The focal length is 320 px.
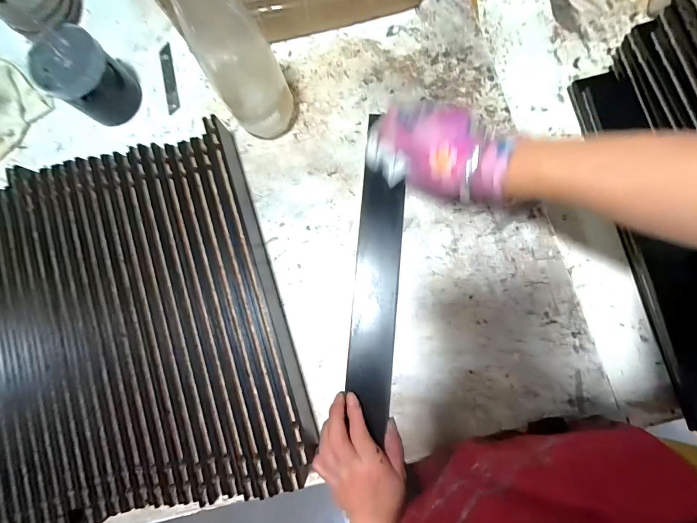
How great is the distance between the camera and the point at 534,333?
1.201 ft

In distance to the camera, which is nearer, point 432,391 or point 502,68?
point 432,391

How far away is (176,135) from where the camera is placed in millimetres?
426

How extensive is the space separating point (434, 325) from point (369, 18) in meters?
0.409

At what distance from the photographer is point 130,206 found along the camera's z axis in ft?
1.203

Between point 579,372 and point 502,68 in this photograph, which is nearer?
point 579,372

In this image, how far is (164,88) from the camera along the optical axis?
1.447 ft

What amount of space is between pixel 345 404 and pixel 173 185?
12.43 inches

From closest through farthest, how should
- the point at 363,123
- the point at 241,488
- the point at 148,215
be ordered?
the point at 241,488
the point at 148,215
the point at 363,123

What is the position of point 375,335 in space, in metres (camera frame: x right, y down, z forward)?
(0.031, 0.084, 0.367)

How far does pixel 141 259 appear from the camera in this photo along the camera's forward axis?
359 millimetres

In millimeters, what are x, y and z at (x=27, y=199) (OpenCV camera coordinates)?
(-379, -73, 378)

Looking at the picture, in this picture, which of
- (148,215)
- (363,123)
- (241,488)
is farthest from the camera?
(363,123)

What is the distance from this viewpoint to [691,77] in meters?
0.337

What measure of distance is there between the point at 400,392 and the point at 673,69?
468mm

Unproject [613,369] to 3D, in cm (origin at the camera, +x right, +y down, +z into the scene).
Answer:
(30.9, 12.6, 37.2)

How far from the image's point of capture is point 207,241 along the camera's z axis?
0.358 meters

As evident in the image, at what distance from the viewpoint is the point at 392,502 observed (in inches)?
12.90

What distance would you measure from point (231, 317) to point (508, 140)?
1.064ft

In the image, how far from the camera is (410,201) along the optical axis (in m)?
0.394

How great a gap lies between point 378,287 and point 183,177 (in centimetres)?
25.9

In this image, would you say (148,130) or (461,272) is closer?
(461,272)

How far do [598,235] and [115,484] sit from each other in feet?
1.994
